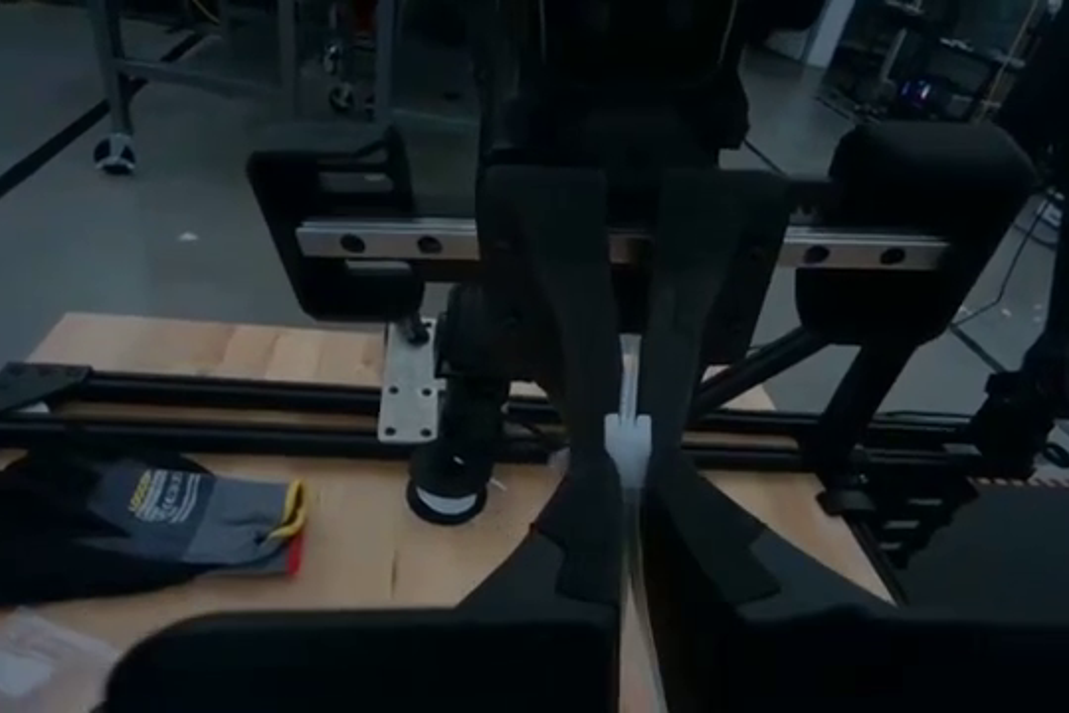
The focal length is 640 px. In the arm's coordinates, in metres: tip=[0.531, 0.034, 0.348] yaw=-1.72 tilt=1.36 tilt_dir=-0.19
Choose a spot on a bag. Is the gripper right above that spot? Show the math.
Bag: pixel (628, 440)
Where the gripper would land: below the picture
Offset right in the picture ≈ -0.002 m
Offset up in the picture ≈ 0.003 m
Picture right, in the arm's axes = (cos(yaw), sin(yaw)) = (cos(-1.72), sin(-1.72)) = (-0.149, -0.989)
Picture up, in the arm's axes = (-sin(yaw), cos(yaw)) = (0.989, -0.149)
Move = offset right × picture right + offset up × picture up = -0.002 × (-0.149, -0.989) + 0.003 × (0.989, -0.149) = (0.003, 0.002) m
Target = tip + move = (0.531, 0.034) + (0.003, 0.002) = (0.534, 0.036) m
Length of the move = √(0.003² + 0.002²) = 0.004 m
Lined up (within 0.02 m)? 0.004 < 0.02, so yes
